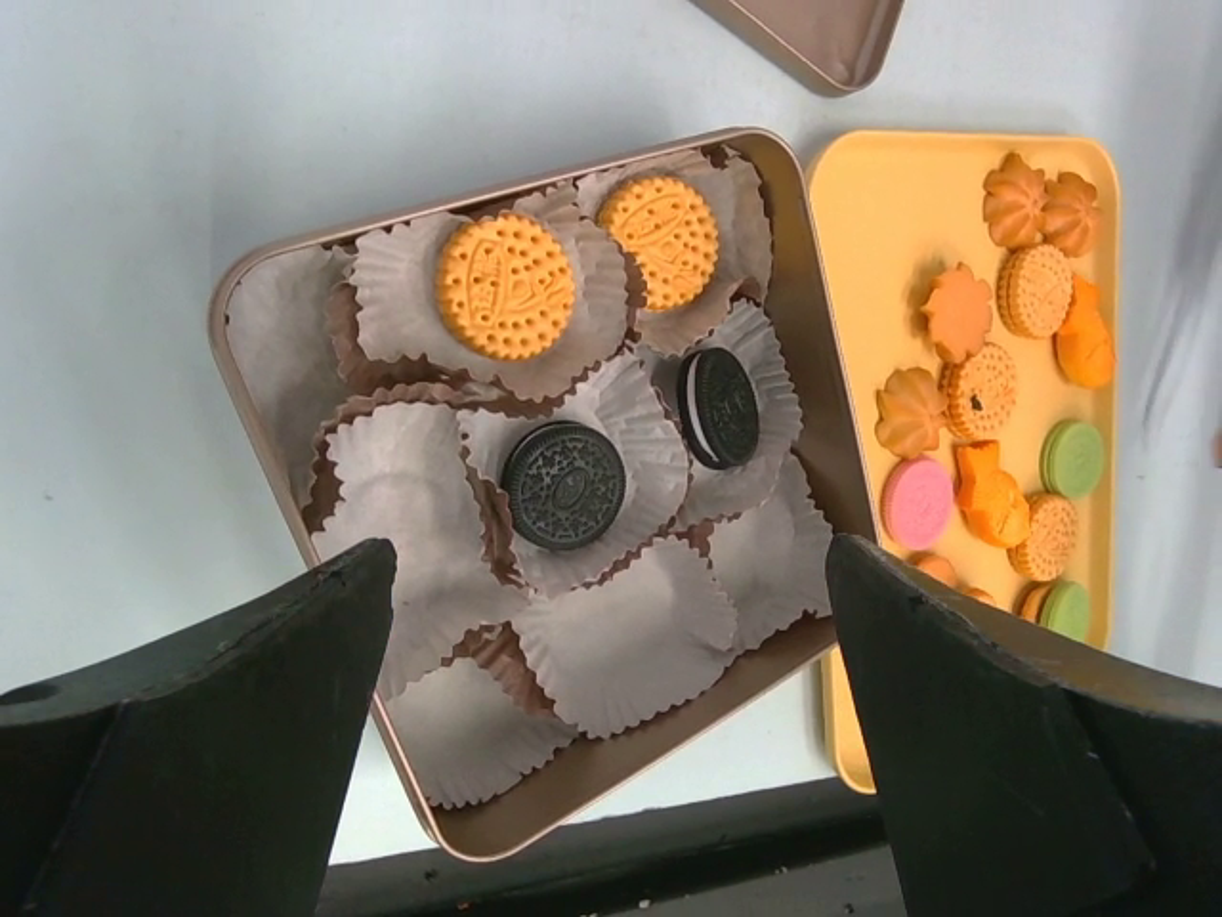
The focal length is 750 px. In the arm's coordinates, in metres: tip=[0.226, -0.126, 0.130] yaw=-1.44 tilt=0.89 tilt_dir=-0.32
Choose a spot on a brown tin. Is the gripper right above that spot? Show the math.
Brown tin: pixel (493, 830)
Where the gripper would land: (468, 493)
Error right in the image ≈ 0.000 m
Error up in the image ≈ -0.103 m
Image right, in the arm's axes = (cos(yaw), sin(yaw)) = (cos(-1.44), sin(-1.44)) = (0.130, -0.991)
Image up, in the arm's axes = (-sin(yaw), cos(yaw)) = (0.991, 0.130)
Move = error right * image right + error up * image up = 0.000 * (0.130, -0.991) + (-0.103) * (0.991, 0.130) = (-0.102, -0.013) m
Target = tip + move = (0.226, -0.126) + (-0.102, -0.013) = (0.124, -0.139) m
Length of the move = sqrt((-0.102)^2 + (-0.013)^2) = 0.103 m
Lined up (within 0.02 m)? 0.103 >= 0.02, so no
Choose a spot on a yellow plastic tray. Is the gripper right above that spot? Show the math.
Yellow plastic tray: pixel (898, 195)
Where the gripper would land: (468, 493)
Error right in the image ≈ 0.210 m
Error up in the image ≈ 0.118 m
Image right, in the arm's axes = (cos(yaw), sin(yaw)) = (cos(-1.44), sin(-1.44)) = (0.130, -0.991)
Image up, in the arm's axes = (-sin(yaw), cos(yaw)) = (0.991, 0.130)
Move = error right * image right + error up * image up = 0.210 * (0.130, -0.991) + 0.118 * (0.991, 0.130) = (0.144, -0.193) m
Target = tip + move = (0.226, -0.126) + (0.144, -0.193) = (0.370, -0.319) m
Length of the move = sqrt(0.144^2 + (-0.193)^2) = 0.241 m
Lined up (within 0.02 m)? 0.241 >= 0.02, so no
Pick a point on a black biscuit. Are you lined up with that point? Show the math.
Black biscuit: pixel (718, 411)
Where the gripper would land: (468, 493)
Error right in the image ≈ 0.093 m
Error up in the image ≈ 0.023 m
Image right, in the arm's axes = (cos(yaw), sin(yaw)) = (cos(-1.44), sin(-1.44)) = (0.130, -0.991)
Image up, in the arm's axes = (-sin(yaw), cos(yaw)) = (0.991, 0.130)
Move = error right * image right + error up * image up = 0.093 * (0.130, -0.991) + 0.023 * (0.991, 0.130) = (0.035, -0.089) m
Target = tip + move = (0.226, -0.126) + (0.035, -0.089) = (0.261, -0.215) m
Length of the move = sqrt(0.035^2 + (-0.089)^2) = 0.096 m
Lined up (within 0.02 m)? 0.096 >= 0.02, so no
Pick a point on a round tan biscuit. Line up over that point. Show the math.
Round tan biscuit: pixel (659, 218)
Where the gripper would land: (468, 493)
Error right in the image ≈ 0.076 m
Error up in the image ≈ 0.092 m
Image right, in the arm's axes = (cos(yaw), sin(yaw)) = (cos(-1.44), sin(-1.44)) = (0.130, -0.991)
Image up, in the arm's axes = (-sin(yaw), cos(yaw)) = (0.991, 0.130)
Move = error right * image right + error up * image up = 0.076 * (0.130, -0.991) + 0.092 * (0.991, 0.130) = (0.101, -0.063) m
Target = tip + move = (0.226, -0.126) + (0.101, -0.063) = (0.327, -0.189) m
Length of the move = sqrt(0.101^2 + (-0.063)^2) = 0.119 m
Lined up before moving (within 0.02 m)? 0.119 >= 0.02, so no
